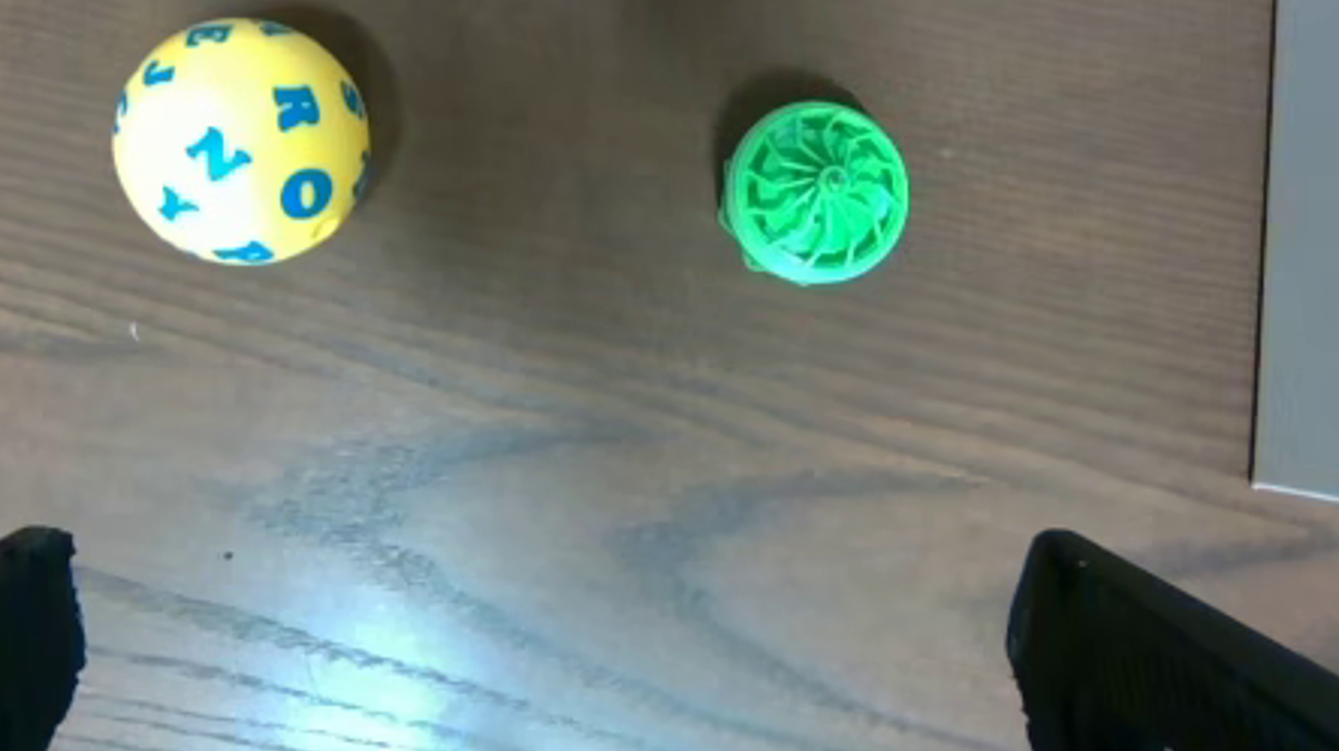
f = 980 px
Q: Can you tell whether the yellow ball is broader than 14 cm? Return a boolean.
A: False
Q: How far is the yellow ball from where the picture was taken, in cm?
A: Around 23.6 cm
